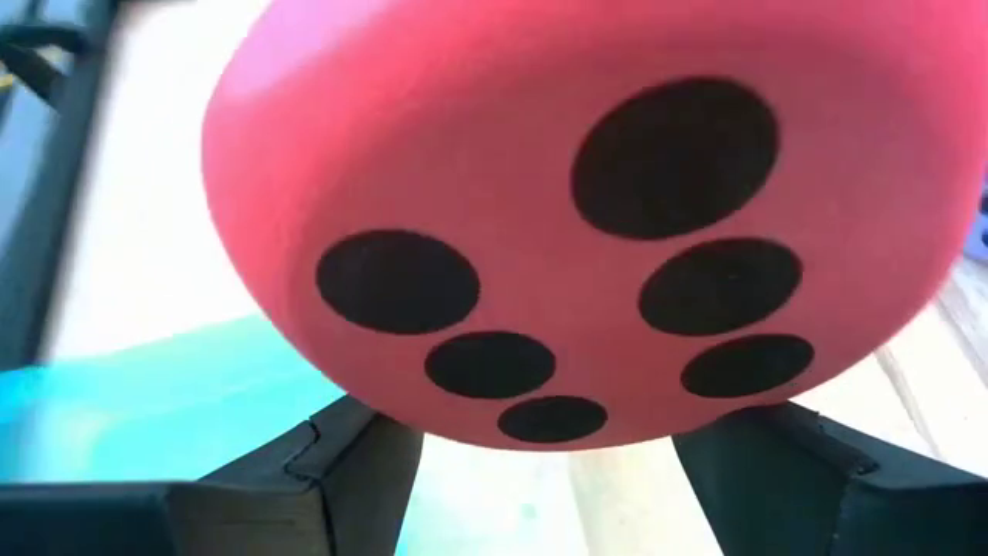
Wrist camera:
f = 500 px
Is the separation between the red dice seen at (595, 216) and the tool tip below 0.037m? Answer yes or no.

No

